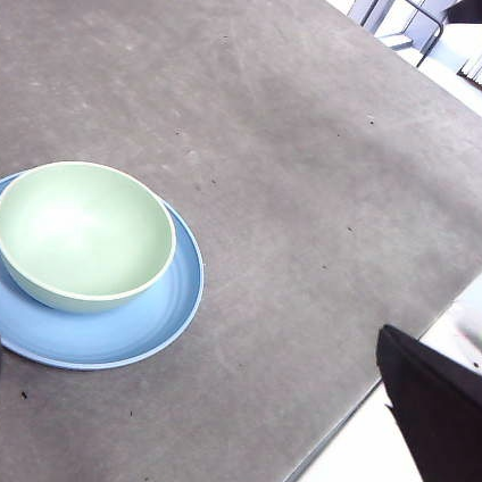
Give the distance from the end effector fingertips to the green bowl seen at (x=82, y=233).
Answer:
0.340 m.
Give the distance from the end effector fingertips to the blue plate seen at (x=150, y=322).
Answer:
0.299 m.
